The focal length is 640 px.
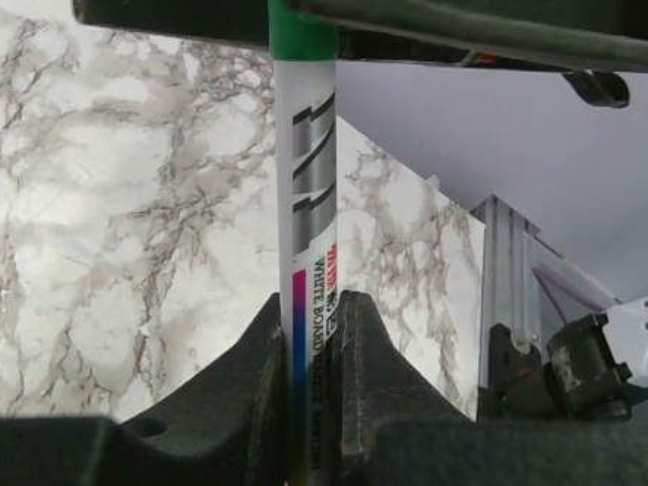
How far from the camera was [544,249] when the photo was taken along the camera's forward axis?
0.847 meters

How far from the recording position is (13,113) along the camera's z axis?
47.8 cm

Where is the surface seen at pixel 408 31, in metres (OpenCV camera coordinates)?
(0.011, -0.027, 0.081)

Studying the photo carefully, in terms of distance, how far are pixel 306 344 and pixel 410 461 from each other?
7.8 cm

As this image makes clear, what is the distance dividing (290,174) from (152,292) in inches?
15.21

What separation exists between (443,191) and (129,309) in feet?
1.644

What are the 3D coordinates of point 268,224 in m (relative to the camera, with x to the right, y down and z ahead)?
(-0.050, -0.017, 0.574)

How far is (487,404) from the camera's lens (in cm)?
61.2

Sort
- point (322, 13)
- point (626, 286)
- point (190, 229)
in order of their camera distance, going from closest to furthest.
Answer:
point (322, 13)
point (190, 229)
point (626, 286)

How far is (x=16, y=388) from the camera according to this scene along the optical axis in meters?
0.378

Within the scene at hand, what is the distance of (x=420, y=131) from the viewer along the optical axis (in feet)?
2.557

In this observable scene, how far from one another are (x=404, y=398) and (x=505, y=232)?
760 millimetres

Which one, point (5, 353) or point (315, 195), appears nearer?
point (315, 195)

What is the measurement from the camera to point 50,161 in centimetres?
47.4

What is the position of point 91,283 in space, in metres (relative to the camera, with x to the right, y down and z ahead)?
(-0.159, 0.027, 0.442)

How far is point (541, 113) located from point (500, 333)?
0.263 metres

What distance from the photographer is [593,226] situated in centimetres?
83.3

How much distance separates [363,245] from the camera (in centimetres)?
63.5

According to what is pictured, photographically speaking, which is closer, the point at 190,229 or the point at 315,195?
the point at 315,195

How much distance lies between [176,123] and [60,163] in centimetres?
12.3

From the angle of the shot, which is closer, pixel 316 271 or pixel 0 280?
pixel 316 271

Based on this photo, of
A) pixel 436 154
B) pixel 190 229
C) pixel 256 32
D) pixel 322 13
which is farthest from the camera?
pixel 436 154

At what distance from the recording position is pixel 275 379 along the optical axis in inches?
3.91
